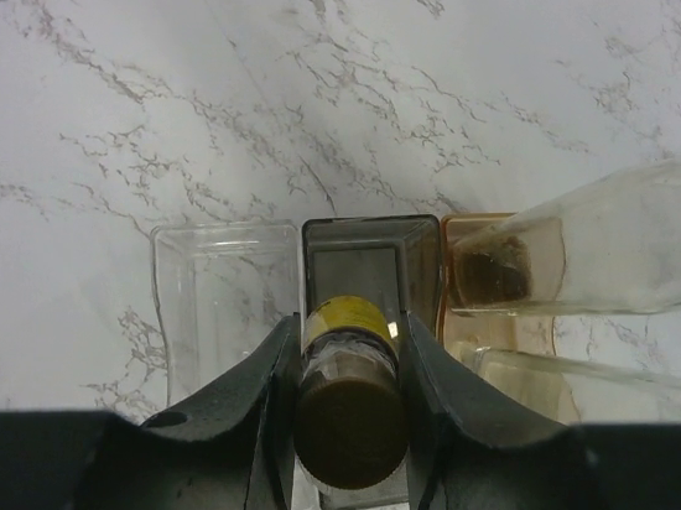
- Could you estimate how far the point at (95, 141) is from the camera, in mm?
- 326mm
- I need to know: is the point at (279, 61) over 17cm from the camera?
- Yes
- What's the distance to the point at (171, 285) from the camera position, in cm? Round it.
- 32cm
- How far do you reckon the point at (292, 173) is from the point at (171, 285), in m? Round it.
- 0.11m
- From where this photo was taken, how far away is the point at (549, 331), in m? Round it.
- 0.35m
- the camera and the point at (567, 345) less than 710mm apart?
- Yes
